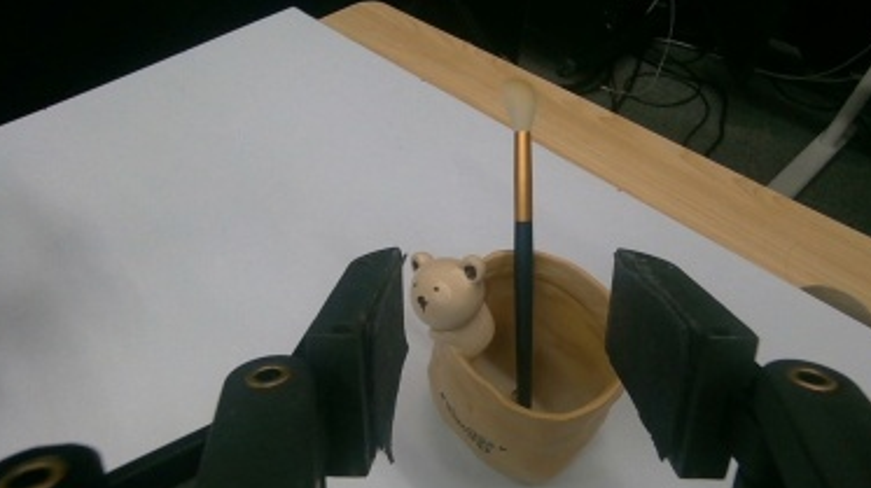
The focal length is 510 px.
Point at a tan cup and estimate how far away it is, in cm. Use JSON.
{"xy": [528, 440], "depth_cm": 18.7}
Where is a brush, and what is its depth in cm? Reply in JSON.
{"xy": [517, 92], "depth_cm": 19.5}
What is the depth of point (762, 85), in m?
1.64
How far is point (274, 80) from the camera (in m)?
0.44
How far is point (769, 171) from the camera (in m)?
1.39
